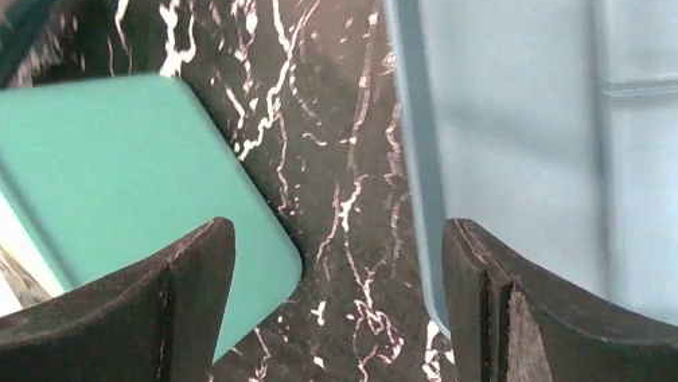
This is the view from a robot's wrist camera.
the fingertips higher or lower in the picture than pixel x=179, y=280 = higher
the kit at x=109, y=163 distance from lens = 23.0 centimeters
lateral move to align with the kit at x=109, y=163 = 10.3 centimeters to the left
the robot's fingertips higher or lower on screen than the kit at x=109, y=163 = lower
